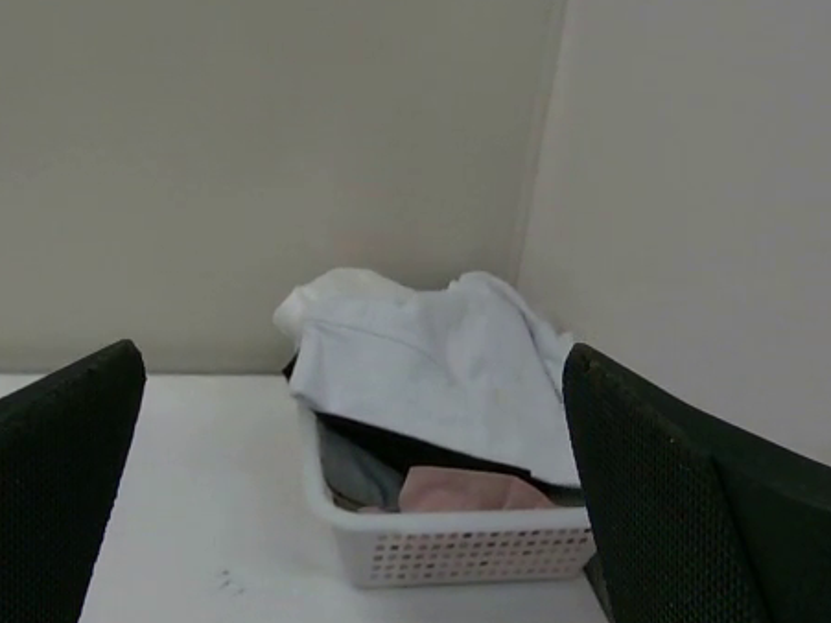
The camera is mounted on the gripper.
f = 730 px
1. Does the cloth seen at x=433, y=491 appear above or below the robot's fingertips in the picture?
below
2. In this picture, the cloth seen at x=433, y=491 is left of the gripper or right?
right
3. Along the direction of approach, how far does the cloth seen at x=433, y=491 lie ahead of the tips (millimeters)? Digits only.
132
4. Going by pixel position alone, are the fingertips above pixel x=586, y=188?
no
